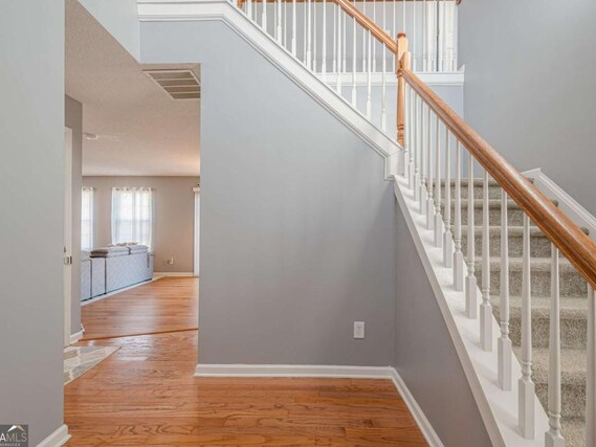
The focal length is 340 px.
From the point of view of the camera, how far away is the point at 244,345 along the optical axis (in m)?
2.56

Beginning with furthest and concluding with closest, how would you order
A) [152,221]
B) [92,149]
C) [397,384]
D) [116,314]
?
[152,221] → [92,149] → [116,314] → [397,384]

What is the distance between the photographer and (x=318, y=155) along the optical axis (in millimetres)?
2583

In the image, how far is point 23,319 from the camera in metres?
1.54

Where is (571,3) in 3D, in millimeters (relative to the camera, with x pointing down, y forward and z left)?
(-1507, 2320, -1872)

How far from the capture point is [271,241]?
2.57 metres

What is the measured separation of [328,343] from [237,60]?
227 cm

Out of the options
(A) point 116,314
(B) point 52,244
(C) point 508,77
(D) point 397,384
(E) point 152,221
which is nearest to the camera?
(B) point 52,244

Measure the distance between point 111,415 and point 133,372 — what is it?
0.62 meters

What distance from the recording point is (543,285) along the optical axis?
187cm

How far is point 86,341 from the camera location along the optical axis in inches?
134

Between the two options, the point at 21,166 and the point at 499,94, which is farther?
the point at 499,94

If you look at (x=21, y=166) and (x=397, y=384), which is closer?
(x=21, y=166)

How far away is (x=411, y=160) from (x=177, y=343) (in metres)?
2.73

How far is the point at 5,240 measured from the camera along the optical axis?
1.46m

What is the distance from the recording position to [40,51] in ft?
5.37

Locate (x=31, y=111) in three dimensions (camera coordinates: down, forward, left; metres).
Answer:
(-0.53, 1.59, 1.26)

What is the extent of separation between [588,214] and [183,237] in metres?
8.36

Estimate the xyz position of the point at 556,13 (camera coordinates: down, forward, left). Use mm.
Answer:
(-1519, 2443, -1865)

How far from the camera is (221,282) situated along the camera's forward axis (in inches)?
100

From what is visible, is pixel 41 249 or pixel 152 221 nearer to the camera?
pixel 41 249

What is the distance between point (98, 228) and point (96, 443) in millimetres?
8366

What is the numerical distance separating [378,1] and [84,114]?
12.6 feet
